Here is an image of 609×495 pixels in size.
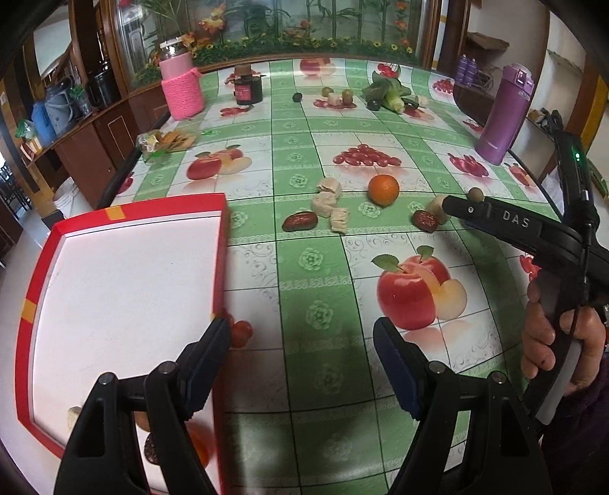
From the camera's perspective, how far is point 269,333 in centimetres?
16.3

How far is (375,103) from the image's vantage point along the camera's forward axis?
37.4 cm

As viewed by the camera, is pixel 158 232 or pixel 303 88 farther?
pixel 303 88

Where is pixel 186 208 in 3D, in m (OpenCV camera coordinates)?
(-0.113, -0.048, 0.206)

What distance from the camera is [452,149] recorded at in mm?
323

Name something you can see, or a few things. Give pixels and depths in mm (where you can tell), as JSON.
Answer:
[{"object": "purple bottle", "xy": [502, 114]}, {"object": "dark jar", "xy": [247, 86], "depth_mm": 362}, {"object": "pink-sleeved jar", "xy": [180, 83], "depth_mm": 313}]

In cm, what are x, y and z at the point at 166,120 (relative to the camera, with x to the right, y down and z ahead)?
(-30.4, -30.6, 39.4)

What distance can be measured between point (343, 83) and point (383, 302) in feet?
1.827

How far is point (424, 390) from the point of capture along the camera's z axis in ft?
0.208

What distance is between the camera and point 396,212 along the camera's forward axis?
23.0 cm

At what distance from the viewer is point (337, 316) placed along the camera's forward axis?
16.9cm

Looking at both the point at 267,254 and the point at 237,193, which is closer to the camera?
the point at 267,254

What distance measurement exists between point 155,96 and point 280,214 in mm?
1327

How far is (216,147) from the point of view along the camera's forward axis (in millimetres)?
302

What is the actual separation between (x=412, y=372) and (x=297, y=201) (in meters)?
0.197

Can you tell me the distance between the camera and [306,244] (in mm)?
205

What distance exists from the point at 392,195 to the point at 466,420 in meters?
0.218

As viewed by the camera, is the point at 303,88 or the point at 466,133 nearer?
the point at 466,133
